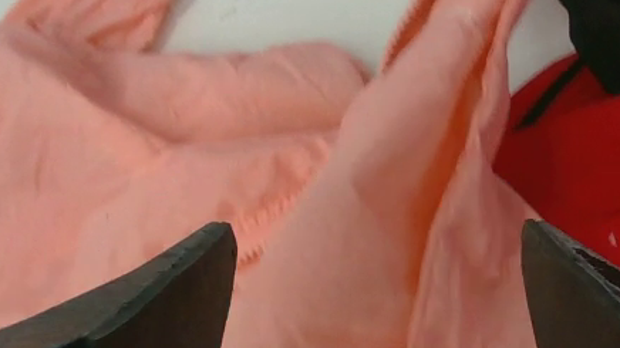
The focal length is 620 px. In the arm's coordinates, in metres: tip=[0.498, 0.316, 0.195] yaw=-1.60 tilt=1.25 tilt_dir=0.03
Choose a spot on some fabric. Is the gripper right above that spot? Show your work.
Fabric: pixel (64, 147)
Where the gripper would land: (412, 280)
Error right in the image ≈ -0.189 m
Error up in the image ≈ 0.084 m
Image right, in the arm's axes = (cos(yaw), sin(yaw)) = (cos(-1.60), sin(-1.60)) = (-0.029, -1.000)
Image up, in the arm's axes = (-sin(yaw), cos(yaw)) = (1.000, -0.029)
Move = error right · image right + error up · image up = -0.189 · (-0.029, -1.000) + 0.084 · (1.000, -0.029) = (0.089, 0.187) m
Target = tip + move = (0.498, 0.316) + (0.089, 0.187) = (0.587, 0.503) m
Length of the move = √(0.089² + 0.187²) = 0.207 m
Lined up (within 0.02 m)? 0.207 ≥ 0.02, so no
